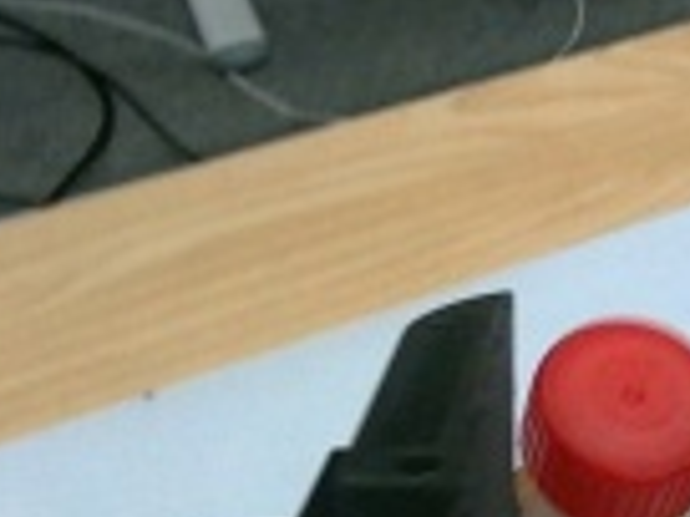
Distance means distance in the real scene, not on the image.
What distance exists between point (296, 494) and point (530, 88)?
0.180 m

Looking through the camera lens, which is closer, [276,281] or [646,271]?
[646,271]

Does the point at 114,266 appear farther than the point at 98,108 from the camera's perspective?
No

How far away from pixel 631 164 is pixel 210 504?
0.172 metres

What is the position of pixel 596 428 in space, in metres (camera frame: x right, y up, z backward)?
(0.023, -0.015, -0.097)

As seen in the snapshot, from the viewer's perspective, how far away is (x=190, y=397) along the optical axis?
279mm

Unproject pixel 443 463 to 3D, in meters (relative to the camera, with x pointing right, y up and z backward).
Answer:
(0.007, -0.014, -0.077)

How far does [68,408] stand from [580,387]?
23.1cm

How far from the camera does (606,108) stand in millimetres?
364

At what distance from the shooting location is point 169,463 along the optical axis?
0.870 ft

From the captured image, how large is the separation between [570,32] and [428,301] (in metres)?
1.128

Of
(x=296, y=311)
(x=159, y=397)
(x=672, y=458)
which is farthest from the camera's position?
(x=296, y=311)

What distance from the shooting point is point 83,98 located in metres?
1.390

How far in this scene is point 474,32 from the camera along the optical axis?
1.378 metres

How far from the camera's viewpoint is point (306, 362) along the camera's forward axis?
283 millimetres

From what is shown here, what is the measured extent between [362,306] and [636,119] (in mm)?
116

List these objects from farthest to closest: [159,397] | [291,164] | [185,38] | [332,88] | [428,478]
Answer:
1. [185,38]
2. [332,88]
3. [291,164]
4. [159,397]
5. [428,478]

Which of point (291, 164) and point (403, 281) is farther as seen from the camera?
point (291, 164)

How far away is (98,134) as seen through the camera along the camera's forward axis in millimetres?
1342

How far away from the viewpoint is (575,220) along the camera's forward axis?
0.330 m

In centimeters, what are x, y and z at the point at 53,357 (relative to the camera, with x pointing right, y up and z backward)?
(-7.6, -2.8, -32.1)

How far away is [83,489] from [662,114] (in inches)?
8.42

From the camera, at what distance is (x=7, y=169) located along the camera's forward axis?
132.3 cm
